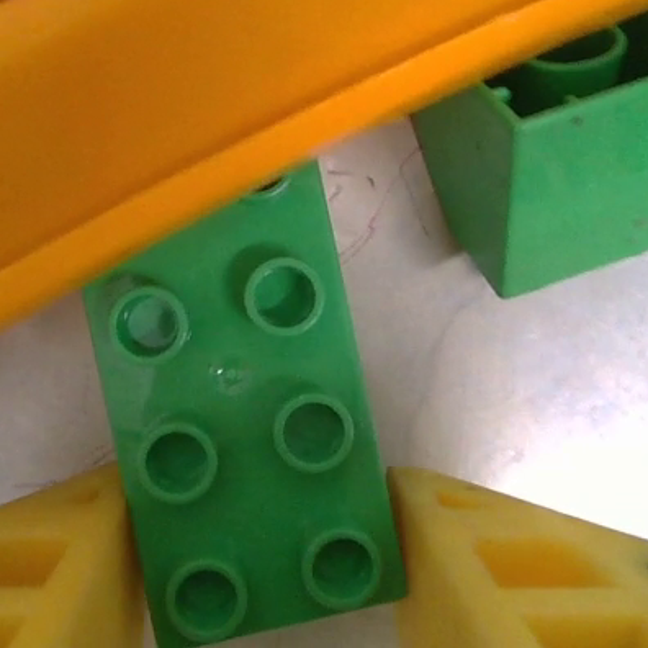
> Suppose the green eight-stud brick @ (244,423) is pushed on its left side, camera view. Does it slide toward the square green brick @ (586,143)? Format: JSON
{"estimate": "yes"}
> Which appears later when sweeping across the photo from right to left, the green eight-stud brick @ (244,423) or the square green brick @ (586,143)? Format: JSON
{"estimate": "the green eight-stud brick"}
